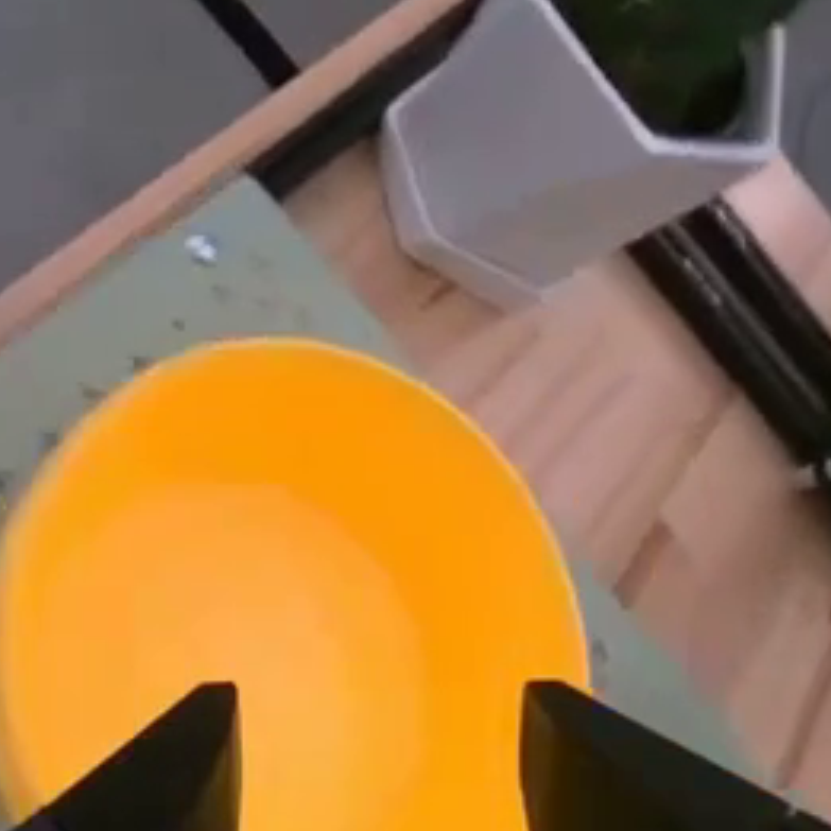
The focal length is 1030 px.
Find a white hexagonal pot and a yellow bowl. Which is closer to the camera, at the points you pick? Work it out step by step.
White hexagonal pot: at (536, 176), depth ≈ 43.3 cm
Yellow bowl: at (275, 533), depth ≈ 23.8 cm
Depths: 23.8 < 43.3
Closer to the camera: yellow bowl
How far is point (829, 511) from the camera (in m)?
0.611
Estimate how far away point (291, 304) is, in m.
0.279
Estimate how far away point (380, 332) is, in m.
0.290
